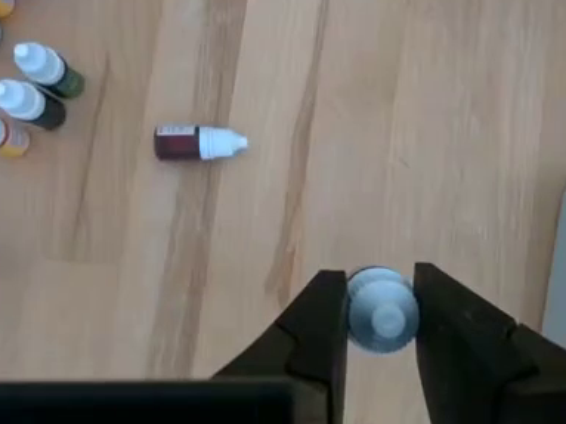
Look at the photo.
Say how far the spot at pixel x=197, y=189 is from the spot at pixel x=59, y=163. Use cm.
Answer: 7.5 centimetres
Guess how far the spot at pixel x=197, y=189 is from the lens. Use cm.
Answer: 27.4 centimetres
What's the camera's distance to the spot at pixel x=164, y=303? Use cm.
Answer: 27.2 centimetres
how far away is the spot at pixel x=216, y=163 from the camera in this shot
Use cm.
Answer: 27.4 centimetres
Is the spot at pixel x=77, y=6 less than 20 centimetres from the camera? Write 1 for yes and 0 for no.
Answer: 0
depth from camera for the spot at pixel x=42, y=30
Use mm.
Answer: 275 millimetres
